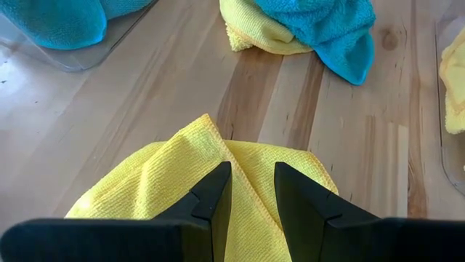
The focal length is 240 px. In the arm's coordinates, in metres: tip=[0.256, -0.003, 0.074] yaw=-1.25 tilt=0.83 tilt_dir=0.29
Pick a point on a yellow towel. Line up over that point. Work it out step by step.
Yellow towel: pixel (174, 175)
Going straight down, the gripper lands at: (246, 202)
Offset right in the picture ≈ -0.048 m
Offset up in the picture ≈ 0.014 m
Picture right, in the arm's axes = (cos(yaw), sin(yaw)) = (cos(-1.25), sin(-1.25)) = (0.315, -0.949)
Picture up, in the arm's axes = (-sin(yaw), cos(yaw)) = (0.949, 0.315)
Move = offset right * picture right + offset up * picture up = -0.048 * (0.315, -0.949) + 0.014 * (0.949, 0.315) = (-0.002, 0.050) m
Target = tip + move = (0.256, -0.003) + (-0.002, 0.050) = (0.254, 0.047) m
Length of the move = sqrt((-0.002)^2 + 0.050^2) = 0.050 m
Lined up to begin with (within 0.02 m)? 0.050 >= 0.02, so no
